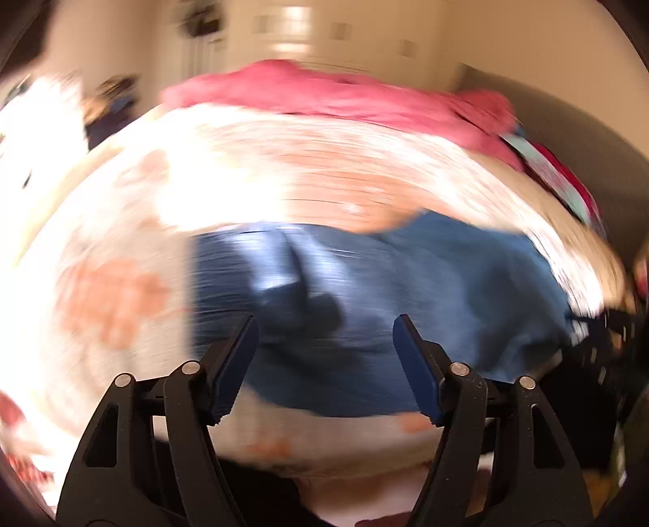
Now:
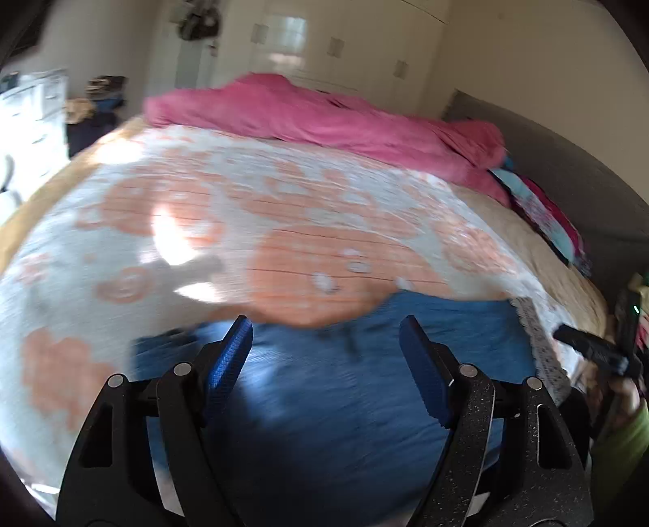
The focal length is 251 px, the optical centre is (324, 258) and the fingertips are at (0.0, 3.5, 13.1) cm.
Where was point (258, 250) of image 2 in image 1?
[293, 187]
